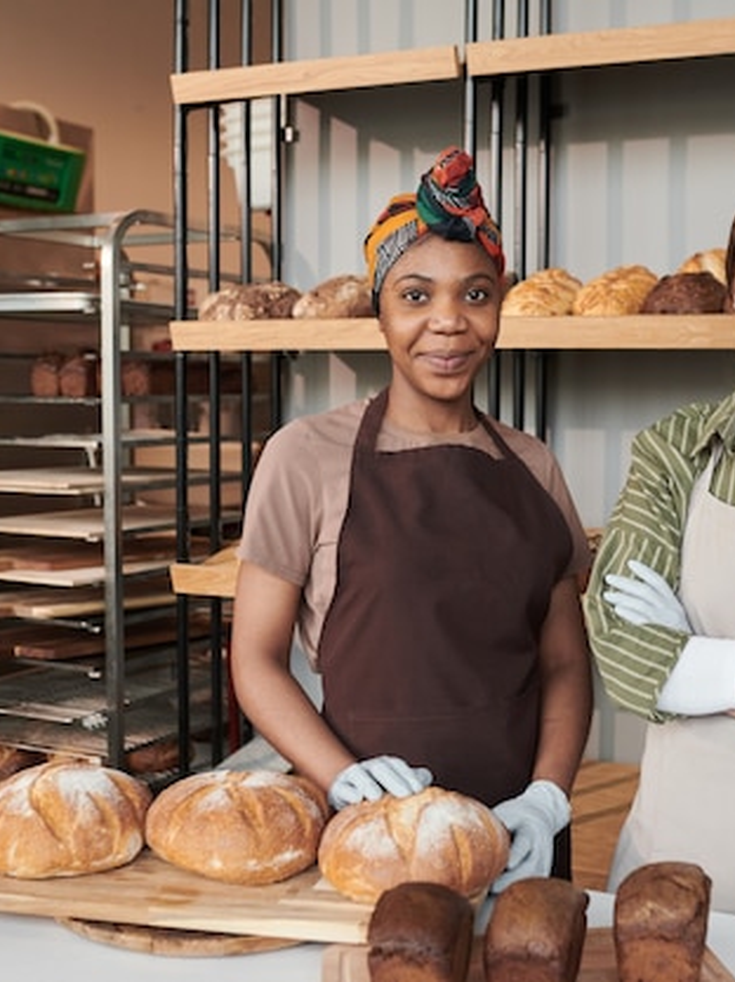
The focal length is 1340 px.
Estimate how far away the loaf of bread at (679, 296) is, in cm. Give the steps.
Opposite edges: (643, 301), (728, 301)
Physical size ≈ 14.1 cm
Size in the image = 728 − 643 = 85 px
Depth = focal length × physical size ÷ size in the image = 1340 × 14.1 ÷ 85 = 222.3 cm
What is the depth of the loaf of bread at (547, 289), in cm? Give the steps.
Opposite edges: (506, 292), (579, 292)
Physical size ≈ 12.8 cm
Size in the image = 579 − 506 = 73 px
Depth = focal length × physical size ÷ size in the image = 1340 × 12.8 ÷ 73 = 235.0 cm
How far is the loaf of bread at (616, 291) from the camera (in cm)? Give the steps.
Opposite edges: (578, 291), (652, 290)
Physical size ≈ 12.7 cm
Size in the image = √((652 − 578)² + (291 − 290)²) = 74 px
Depth = focal length × physical size ÷ size in the image = 1340 × 12.7 ÷ 74 = 230.0 cm
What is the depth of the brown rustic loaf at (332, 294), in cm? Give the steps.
Opposite edges: (293, 304), (372, 301)
Physical size ≈ 14.7 cm
Size in the image = √((372 − 293)² + (304 − 301)²) = 79 px
Depth = focal length × physical size ÷ size in the image = 1340 × 14.7 ÷ 79 = 249.3 cm
